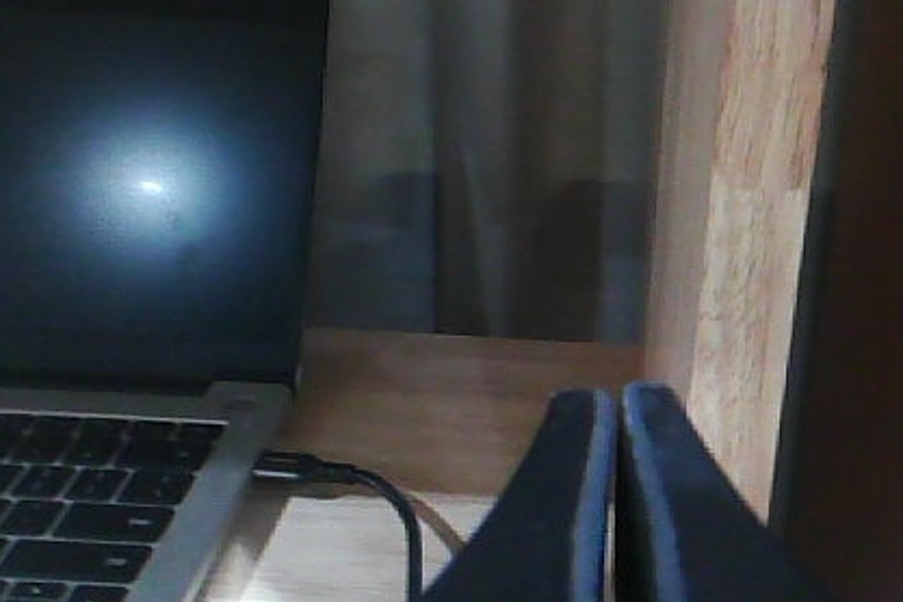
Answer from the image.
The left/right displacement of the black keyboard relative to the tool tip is 187 mm to the left.
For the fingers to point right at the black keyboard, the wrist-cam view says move down.
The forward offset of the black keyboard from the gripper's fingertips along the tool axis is 202 mm.
